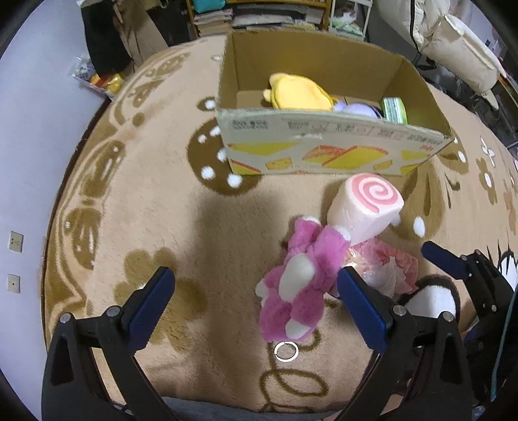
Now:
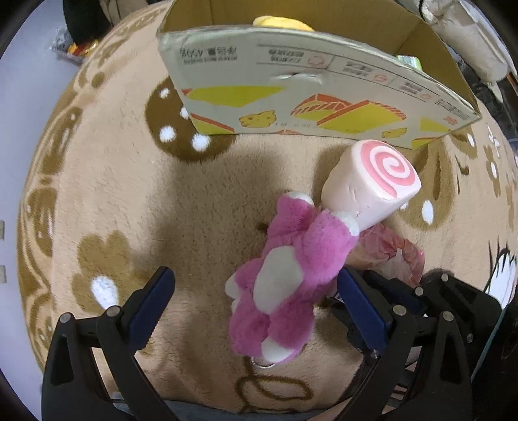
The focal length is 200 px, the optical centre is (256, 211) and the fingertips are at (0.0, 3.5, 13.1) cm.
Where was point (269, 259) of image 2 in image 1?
[290, 264]
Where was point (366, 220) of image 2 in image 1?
[358, 231]
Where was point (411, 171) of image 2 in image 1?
[394, 193]
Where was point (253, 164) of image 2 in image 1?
[275, 198]
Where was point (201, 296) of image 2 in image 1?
[235, 299]
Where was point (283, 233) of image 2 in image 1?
[299, 245]
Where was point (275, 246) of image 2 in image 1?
[294, 255]
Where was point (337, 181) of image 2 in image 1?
[336, 206]
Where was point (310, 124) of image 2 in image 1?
[316, 165]
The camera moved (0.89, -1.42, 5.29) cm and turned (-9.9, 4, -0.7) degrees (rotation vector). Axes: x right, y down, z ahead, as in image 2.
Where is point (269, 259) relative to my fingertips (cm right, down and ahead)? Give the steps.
Same point in image 1: (290, 264)
Lens distortion: small
With the camera's turn undone = (290, 264) rotated by (9.9, -4, 0.7) degrees = (275, 228)
Shift in y = 228 - 259 = -31 px
Pixels from centre = 228 - 211 = 17 px
Depth = (focal length · move down - pixels from centre · move ahead) / shift = (200 · (-1.42) - 17 · 5.29) / (-31) = (-284 - 89.93) / (-31) = -373.93 / (-31) = 12.1 cm
Right of the camera = (x - centre x) · depth / focal length = (269 - 256) · 12.1 / 200 = 0.8 cm
Down from the camera = (y - centre y) · depth / focal length = (259 - 211) · 12.1 / 200 = 2.9 cm
Offset = (right, down, depth) - fingertips = (0.8, 2.9, 12.1) - (0.0, 3.5, 13.1) = (0.8, -0.6, -1.0) cm
Would closing now pinch that exact spot? yes
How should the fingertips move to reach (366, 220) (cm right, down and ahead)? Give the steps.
Same point in image 1: (358, 231)
Lens distortion: large, but it has little effect on this depth
With the camera's turn undone = (358, 231) rotated by (9.9, -4, 0.7) degrees = (341, 197)
Shift in x = 341 - 366 = -25 px
Pixels from centre = 341 - 256 = 85 px
Depth = (focal length · move right - pixels from centre · move ahead) / shift = (200 · 0.89 - 85 · 5.29) / (-25) = (178 - 449.65) / (-25) = -271.65 / (-25) = 10.9 cm
Right of the camera ≈ 6.8 cm
Down from the camera ≈ 0.5 cm
Offset = (right, down, depth) - fingertips = (6.8, 0.5, 10.9) - (0.0, 3.5, 13.1) = (6.8, -3.0, -2.2) cm
Would closing now pinch that exact spot? no
